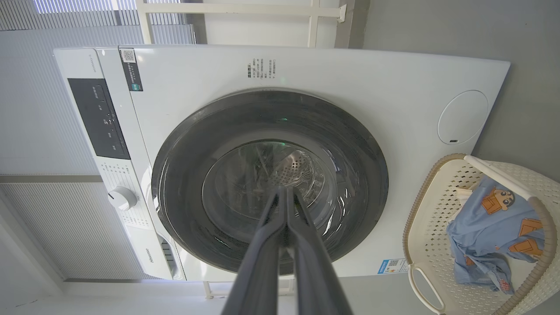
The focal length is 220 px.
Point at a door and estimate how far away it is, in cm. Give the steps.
Location: (184, 174)
Endpoints: (157, 190), (385, 164)
Size in pixels = sqrt((385 - 157)^2 + (190 - 164)^2) = 229 px
Actual size: about 41.2 cm
Distance from the camera = focal length * actual size / size in pixels = 220 * 41.2 / 229 = 39.6 cm
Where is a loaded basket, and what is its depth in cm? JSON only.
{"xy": [420, 210], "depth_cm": 45.8}
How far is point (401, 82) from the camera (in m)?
0.358
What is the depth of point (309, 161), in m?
0.470
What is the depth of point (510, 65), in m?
0.371
